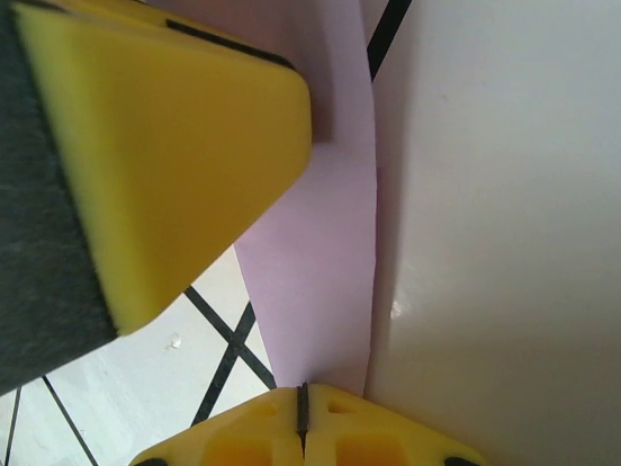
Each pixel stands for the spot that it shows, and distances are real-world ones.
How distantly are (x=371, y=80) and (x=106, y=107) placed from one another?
51mm

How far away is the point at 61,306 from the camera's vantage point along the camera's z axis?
0.156 feet

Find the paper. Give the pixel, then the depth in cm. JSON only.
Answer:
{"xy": [313, 254], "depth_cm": 8.9}

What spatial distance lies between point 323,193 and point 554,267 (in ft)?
0.13

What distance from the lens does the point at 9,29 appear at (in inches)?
1.40

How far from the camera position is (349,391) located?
8.8 centimetres

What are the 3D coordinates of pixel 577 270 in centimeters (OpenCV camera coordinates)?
(3.8, 0.5, 6.3)

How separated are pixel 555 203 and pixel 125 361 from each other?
13.1 centimetres

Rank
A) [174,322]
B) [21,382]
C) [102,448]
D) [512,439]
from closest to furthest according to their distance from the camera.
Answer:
[21,382] → [512,439] → [174,322] → [102,448]

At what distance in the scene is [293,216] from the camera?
9.1cm

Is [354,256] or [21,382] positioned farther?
[354,256]

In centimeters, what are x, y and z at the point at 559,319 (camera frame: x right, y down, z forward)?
(3.6, 1.3, 6.5)

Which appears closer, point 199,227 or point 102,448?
point 199,227

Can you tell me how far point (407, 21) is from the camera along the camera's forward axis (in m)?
0.07

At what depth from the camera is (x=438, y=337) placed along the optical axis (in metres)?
0.08

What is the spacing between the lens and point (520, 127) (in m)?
0.07

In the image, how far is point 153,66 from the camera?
43 mm
